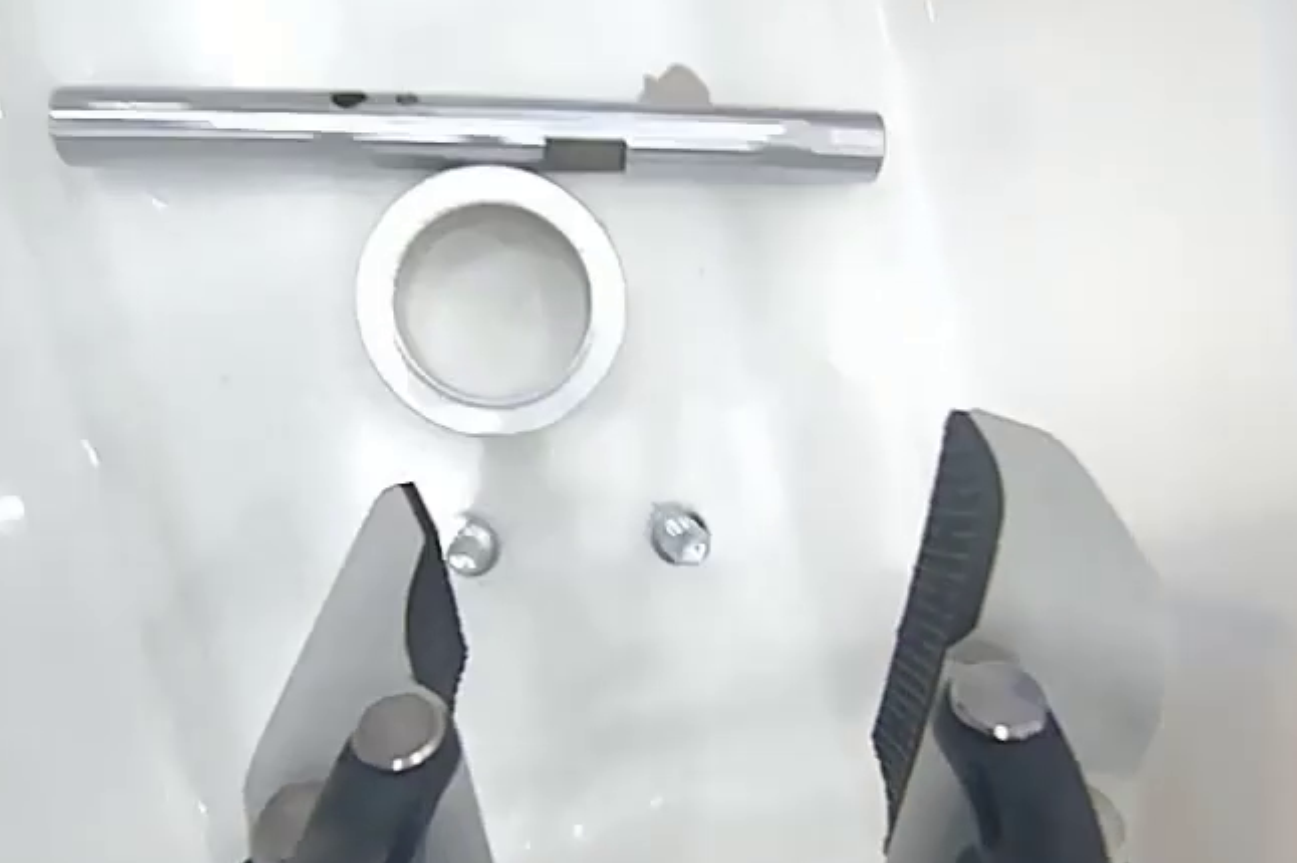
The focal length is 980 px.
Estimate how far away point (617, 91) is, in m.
0.197
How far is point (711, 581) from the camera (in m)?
0.211
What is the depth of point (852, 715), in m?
0.220
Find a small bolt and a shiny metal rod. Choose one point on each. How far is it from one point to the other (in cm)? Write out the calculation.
Small bolt: at (679, 530), depth ≈ 20.8 cm
Shiny metal rod: at (376, 127), depth ≈ 18.4 cm
Gap in the image plane ≈ 9.7 cm
Depth gap = 20.8 − 18.4 = 2.4 cm
Total distance = √(gap in the image plane² + depth gap²) = √(9.7² + 2.4²) = 10.0 cm
